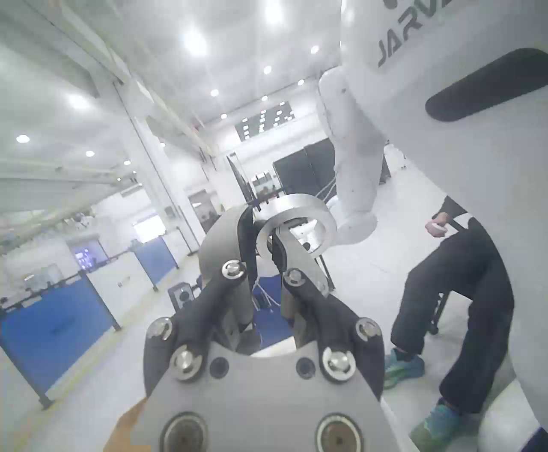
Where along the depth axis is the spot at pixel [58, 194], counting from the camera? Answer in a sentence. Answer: In camera coordinates, the spot at pixel [58, 194] has a depth of 4.55 meters.
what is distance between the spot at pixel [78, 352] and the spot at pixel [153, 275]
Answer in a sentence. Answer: The spot at pixel [78, 352] and the spot at pixel [153, 275] are 2.18 meters apart.
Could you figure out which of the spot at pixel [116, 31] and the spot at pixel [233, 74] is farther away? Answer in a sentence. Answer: Ranking the spot at pixel [116, 31] and the spot at pixel [233, 74] by depth, the farther comes out as the spot at pixel [233, 74].
